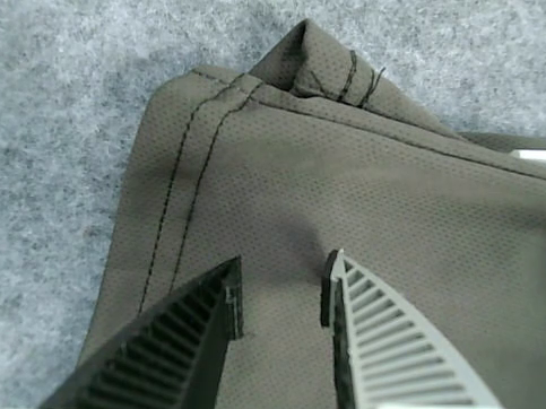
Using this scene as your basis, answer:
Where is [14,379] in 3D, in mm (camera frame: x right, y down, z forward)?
(-68, 46, 135)

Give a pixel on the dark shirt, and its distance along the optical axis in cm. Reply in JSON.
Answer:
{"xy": [452, 219], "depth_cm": 14.1}

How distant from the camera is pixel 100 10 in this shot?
0.135 m

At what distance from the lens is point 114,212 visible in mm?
137

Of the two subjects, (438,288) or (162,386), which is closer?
(162,386)

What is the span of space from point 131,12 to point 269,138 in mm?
50

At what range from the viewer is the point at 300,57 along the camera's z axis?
0.135 metres

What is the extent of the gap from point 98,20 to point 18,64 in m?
0.024

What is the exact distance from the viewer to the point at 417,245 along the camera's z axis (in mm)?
141

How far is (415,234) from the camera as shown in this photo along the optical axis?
140mm

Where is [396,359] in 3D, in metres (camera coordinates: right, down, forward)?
(0.021, 0.026, 0.089)

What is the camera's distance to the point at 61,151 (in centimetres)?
13.4

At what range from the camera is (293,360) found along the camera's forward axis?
0.456 feet

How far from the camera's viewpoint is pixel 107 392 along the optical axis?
3.29 inches

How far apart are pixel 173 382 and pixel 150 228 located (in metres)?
0.050

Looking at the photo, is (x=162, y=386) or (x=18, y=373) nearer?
(x=162, y=386)

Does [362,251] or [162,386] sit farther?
[362,251]

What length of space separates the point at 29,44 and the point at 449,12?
0.115 meters
